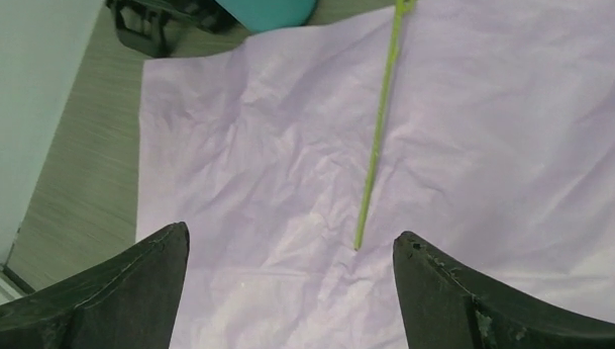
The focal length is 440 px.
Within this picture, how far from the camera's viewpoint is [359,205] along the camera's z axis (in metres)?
0.408

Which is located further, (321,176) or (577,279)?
(321,176)

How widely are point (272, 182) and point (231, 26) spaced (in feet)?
0.758

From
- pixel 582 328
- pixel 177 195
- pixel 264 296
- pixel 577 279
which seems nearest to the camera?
pixel 582 328

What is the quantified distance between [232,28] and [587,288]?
477 mm

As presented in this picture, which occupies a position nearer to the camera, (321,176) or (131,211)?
(321,176)

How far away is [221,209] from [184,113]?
0.137 metres

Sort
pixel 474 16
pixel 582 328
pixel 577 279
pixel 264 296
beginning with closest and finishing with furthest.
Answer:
pixel 582 328 → pixel 577 279 → pixel 474 16 → pixel 264 296

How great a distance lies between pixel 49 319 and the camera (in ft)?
0.218

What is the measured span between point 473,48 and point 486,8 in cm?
3.8

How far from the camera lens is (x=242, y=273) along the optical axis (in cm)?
46.0

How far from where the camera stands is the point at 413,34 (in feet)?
1.398

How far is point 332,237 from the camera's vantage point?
0.415 metres

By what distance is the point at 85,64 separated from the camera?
0.747m

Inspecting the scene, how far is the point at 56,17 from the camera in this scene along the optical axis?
77.9 centimetres

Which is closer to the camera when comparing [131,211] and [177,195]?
[177,195]

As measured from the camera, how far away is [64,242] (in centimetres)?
65.1

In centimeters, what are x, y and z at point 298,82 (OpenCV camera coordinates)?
(-1.0, -9.8, 47.1)

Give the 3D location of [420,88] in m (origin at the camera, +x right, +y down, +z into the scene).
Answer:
(0.104, -0.079, 0.407)

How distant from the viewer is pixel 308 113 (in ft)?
1.503

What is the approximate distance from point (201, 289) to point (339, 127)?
23.6cm

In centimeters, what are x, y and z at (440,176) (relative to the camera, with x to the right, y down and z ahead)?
(11.3, 0.2, 37.3)

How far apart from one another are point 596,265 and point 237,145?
0.359m
